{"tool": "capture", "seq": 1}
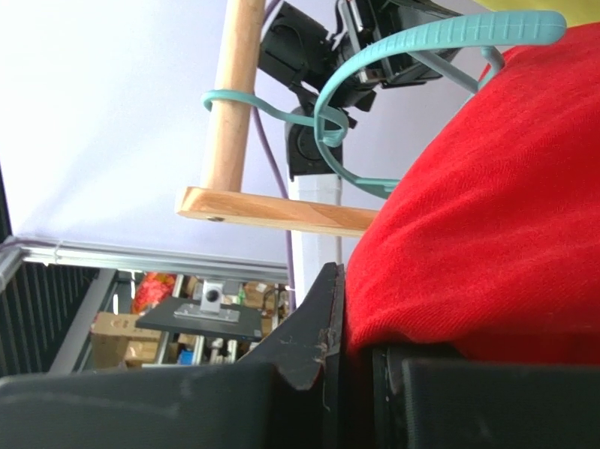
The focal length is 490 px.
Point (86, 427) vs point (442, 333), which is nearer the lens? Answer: point (86, 427)
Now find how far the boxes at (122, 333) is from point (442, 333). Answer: around 3476 millimeters
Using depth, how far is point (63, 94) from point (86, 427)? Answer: around 883 millimeters
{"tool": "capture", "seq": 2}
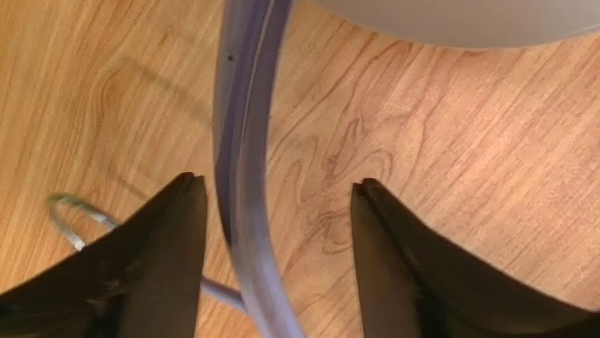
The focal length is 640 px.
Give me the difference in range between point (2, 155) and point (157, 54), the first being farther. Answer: around 37 millimeters
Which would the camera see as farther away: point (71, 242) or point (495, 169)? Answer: point (71, 242)
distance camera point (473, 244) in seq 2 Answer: around 210 millimeters
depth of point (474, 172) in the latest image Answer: around 198 millimeters
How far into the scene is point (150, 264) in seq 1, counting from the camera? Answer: around 968 millimeters
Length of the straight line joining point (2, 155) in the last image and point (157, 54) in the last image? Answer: around 84 millimeters
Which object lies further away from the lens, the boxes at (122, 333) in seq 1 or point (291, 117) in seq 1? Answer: the boxes at (122, 333) in seq 1
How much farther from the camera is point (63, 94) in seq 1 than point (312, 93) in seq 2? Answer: 612 millimeters
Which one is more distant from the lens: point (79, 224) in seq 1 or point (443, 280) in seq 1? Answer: point (79, 224) in seq 1
